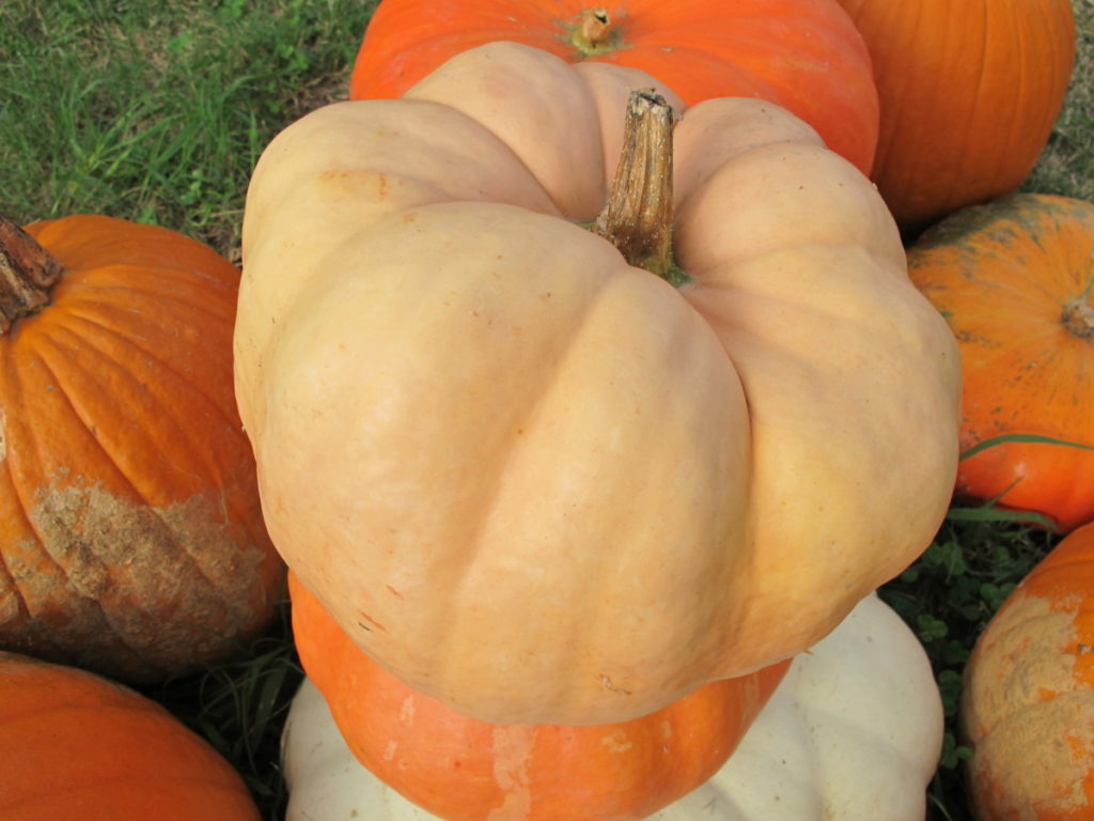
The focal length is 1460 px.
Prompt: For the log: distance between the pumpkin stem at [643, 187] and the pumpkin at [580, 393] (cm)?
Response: 12 cm.

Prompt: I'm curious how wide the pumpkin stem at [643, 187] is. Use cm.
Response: 3 cm.

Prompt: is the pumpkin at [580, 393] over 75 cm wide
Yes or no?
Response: No.

